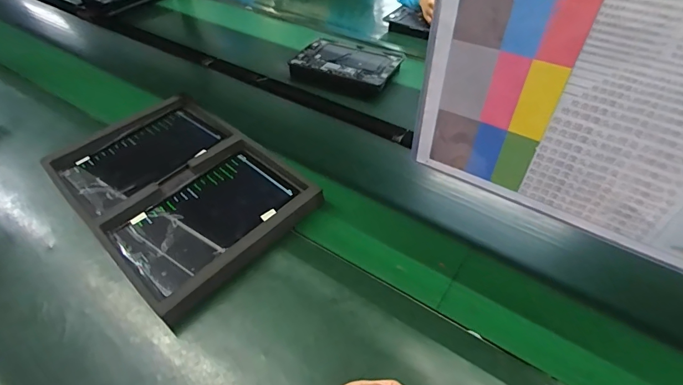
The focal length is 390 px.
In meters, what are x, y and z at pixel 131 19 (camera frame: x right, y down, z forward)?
(-0.666, -0.548, 1.233)

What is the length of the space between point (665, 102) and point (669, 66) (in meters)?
0.023

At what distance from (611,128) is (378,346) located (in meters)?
0.363

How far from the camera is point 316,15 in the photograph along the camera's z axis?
4.445 ft

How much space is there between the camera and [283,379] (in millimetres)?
472

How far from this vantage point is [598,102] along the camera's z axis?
263mm

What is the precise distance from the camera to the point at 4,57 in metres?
1.086

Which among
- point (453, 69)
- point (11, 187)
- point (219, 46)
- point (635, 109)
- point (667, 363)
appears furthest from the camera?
point (219, 46)

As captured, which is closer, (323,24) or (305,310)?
(305,310)

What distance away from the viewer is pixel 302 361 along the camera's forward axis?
0.486 m

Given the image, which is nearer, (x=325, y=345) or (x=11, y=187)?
(x=325, y=345)

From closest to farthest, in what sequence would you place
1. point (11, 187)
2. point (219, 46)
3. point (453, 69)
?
point (453, 69)
point (11, 187)
point (219, 46)

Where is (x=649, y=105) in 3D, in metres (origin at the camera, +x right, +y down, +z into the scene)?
(0.194, -0.055, 0.247)

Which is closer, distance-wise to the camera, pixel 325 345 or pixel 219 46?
pixel 325 345

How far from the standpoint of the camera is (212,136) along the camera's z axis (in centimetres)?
74.5

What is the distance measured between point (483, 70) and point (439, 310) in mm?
353

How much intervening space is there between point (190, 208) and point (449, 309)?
43.0 cm

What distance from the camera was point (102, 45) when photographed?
1217 mm

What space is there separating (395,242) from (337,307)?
150 millimetres

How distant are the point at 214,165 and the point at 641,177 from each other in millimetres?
605

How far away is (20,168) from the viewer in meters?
0.719

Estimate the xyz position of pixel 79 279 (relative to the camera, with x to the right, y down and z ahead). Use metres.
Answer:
(-0.386, 0.128, 0.574)

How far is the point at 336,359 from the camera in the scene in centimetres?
48.7
